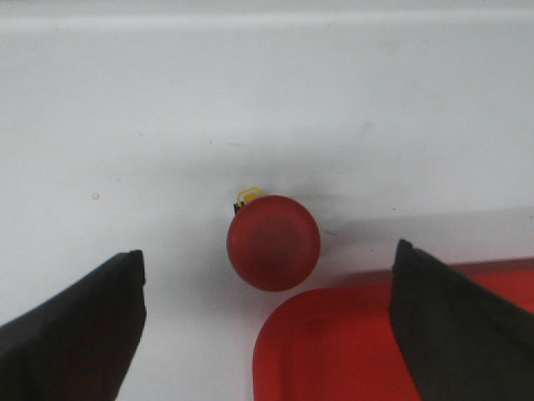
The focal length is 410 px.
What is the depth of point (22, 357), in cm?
6.2
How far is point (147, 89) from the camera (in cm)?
24.8
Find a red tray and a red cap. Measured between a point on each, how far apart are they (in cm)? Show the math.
Red tray: at (350, 346), depth ≈ 24.1 cm
Red cap: at (274, 242), depth ≈ 17.1 cm
Offset across the image ≈ 8.4 cm
Depth offset = 24.1 − 17.1 = 7.0 cm
Straight-line distance = √(offset across the image² + depth offset²) = √(8.4² + 7.0²) = 10.9 cm
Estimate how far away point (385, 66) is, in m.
0.26
